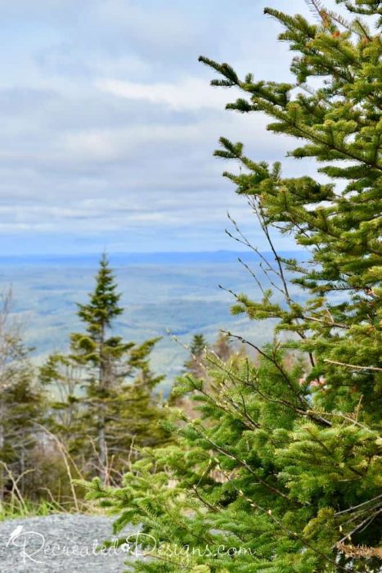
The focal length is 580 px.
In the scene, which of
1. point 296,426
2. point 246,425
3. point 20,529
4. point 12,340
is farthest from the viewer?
point 12,340

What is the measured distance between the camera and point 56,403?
32.9 m

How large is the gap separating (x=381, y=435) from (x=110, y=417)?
100ft

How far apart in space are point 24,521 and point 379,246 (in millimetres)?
6558

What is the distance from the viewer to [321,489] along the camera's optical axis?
3174 mm

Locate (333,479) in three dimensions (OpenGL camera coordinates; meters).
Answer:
(0.67, -0.90, -2.71)

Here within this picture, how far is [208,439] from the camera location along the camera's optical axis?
3.33m

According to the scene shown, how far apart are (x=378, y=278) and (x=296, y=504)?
1425mm

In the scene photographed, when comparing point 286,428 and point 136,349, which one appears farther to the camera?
point 136,349

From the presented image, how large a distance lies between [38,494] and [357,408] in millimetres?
35231

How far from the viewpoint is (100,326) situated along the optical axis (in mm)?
32562

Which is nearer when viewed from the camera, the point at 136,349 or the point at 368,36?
the point at 368,36

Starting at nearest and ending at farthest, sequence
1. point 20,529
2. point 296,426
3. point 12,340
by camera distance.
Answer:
point 296,426
point 20,529
point 12,340

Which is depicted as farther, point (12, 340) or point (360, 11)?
point (12, 340)

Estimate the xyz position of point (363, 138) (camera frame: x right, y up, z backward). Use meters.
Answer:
(1.02, 0.87, -3.42)

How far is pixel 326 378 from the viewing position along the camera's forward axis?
3.35 meters

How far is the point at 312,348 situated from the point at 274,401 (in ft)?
1.25

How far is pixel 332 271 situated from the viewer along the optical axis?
363 centimetres

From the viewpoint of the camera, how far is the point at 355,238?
2.98 metres

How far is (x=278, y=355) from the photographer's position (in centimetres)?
336

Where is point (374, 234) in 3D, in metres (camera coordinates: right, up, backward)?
(1.05, 0.30, -3.31)

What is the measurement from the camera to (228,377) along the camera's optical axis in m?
3.48

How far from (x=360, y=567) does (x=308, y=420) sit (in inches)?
31.6
